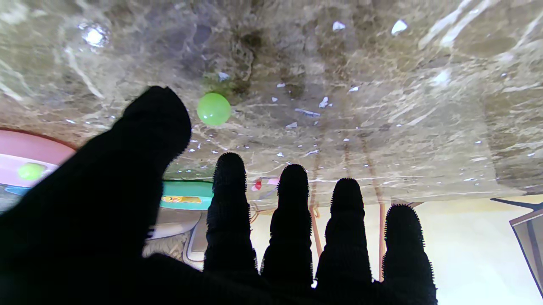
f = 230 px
| the spot at pixel (361,79) distance from viewpoint (inches) | 4.8 |
| viewer distance to the spot at pixel (385,88) (inches) | 5.1 |
| 3D distance between the spot at pixel (279,164) and the spot at pixel (261,136) (inches) | 2.7 |
| the spot at pixel (453,17) to the spot at pixel (447,45) dist (inches) | 0.6 |
| distance from camera to the spot at pixel (261,136) (inches) | 7.3 |
| the spot at pixel (214,102) range from camera (inches) | 5.0 |
| measured distance the spot at pixel (361,79) to the spot at pixel (214,102) (inches) | 3.1 |
